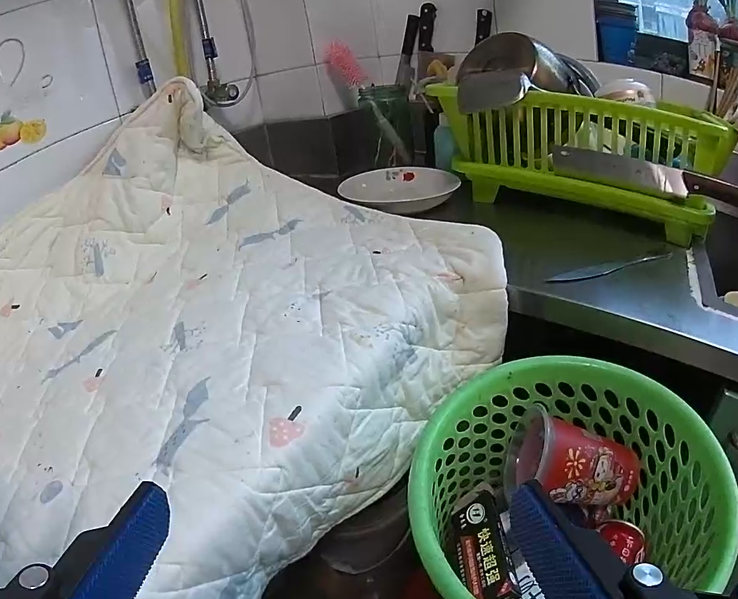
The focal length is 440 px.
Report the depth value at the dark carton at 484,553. Approx. 29.7cm.
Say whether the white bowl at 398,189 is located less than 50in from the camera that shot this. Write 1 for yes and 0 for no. 1
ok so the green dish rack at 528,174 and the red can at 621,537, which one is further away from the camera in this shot The green dish rack.
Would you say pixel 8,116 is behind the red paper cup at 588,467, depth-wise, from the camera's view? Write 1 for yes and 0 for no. 1
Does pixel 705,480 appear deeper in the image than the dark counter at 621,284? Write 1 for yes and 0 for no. 0
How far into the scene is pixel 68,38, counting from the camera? Approx. 48.5cm.
